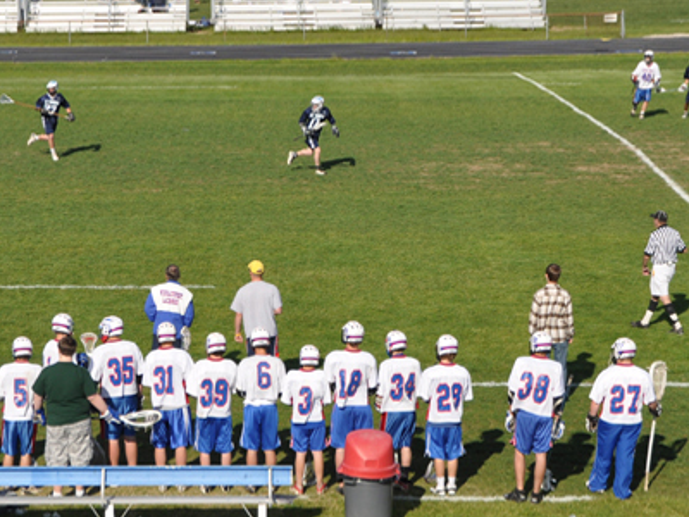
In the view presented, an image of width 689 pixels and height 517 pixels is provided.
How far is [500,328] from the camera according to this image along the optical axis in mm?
19875

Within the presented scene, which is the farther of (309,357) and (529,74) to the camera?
(529,74)

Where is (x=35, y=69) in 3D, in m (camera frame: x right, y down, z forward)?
(-11.52, -7.07, 42.37)

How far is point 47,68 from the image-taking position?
42.9m

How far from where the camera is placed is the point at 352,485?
12.7m

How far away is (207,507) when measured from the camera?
530 inches

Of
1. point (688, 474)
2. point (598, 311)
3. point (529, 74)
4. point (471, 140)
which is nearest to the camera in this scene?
point (688, 474)

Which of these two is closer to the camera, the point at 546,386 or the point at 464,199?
the point at 546,386

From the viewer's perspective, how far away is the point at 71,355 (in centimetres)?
1273

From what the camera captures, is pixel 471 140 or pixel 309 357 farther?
pixel 471 140

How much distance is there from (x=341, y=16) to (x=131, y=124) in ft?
75.8

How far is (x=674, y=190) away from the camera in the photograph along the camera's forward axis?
28.3 meters

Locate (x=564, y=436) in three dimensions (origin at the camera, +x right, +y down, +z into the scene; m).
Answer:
(2.93, 2.41, 16.00)

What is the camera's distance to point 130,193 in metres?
27.1

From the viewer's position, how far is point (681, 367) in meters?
18.5

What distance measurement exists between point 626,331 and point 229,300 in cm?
674

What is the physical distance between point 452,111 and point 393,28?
19341mm

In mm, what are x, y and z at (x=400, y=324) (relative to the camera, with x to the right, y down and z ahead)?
(932, 1124, 19806)

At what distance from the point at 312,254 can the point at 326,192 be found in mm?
4545

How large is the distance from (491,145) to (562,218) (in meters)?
6.30

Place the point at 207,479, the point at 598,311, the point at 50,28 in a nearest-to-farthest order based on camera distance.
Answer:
the point at 207,479
the point at 598,311
the point at 50,28

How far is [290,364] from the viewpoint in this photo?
18.1 m

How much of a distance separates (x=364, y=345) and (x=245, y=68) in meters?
26.1
